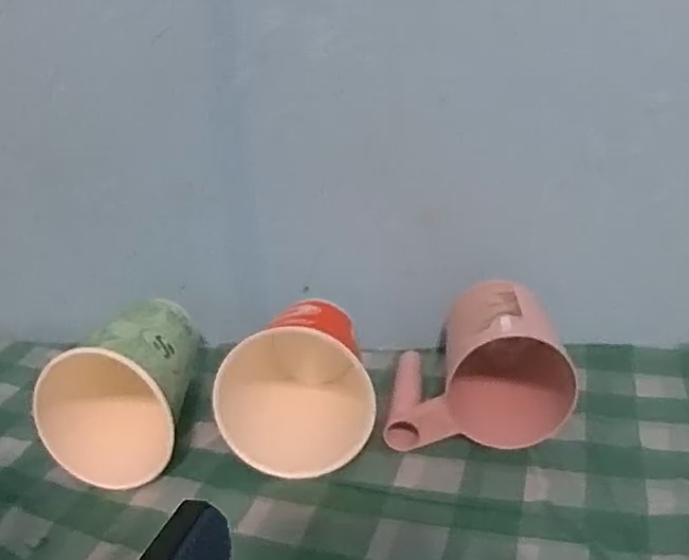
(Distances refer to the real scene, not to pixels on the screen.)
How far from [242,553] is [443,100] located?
29.4 centimetres

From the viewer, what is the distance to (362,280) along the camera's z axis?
46.8 cm

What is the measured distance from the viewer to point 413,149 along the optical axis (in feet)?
1.39

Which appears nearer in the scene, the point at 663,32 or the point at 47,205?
the point at 663,32

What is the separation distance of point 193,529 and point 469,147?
358 millimetres

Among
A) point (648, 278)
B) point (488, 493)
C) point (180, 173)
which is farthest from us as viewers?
point (180, 173)

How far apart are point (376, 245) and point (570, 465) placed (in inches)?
7.99

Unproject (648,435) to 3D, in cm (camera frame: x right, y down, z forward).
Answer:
(17.8, 9.1, 34.9)

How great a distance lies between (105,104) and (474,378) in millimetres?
332

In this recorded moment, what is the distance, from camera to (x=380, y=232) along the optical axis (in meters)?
0.45

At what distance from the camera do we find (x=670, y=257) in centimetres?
41.0

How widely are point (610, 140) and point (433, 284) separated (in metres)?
0.16

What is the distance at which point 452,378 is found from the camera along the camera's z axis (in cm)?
34.6

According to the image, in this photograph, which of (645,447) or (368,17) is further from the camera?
(368,17)

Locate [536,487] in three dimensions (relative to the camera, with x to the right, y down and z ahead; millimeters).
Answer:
(99, 109, 320)

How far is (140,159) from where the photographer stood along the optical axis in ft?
1.54

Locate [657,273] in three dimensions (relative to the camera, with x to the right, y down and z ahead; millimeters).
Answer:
(216, -7, 417)

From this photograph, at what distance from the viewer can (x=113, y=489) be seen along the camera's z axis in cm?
34.7

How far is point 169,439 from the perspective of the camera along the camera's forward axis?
0.34 meters

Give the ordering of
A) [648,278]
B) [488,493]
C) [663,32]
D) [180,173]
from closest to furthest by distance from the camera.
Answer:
[488,493] < [663,32] < [648,278] < [180,173]

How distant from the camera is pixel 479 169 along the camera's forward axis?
1.378 ft

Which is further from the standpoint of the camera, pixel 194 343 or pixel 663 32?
pixel 194 343

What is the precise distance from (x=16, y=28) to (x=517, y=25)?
1.252 feet
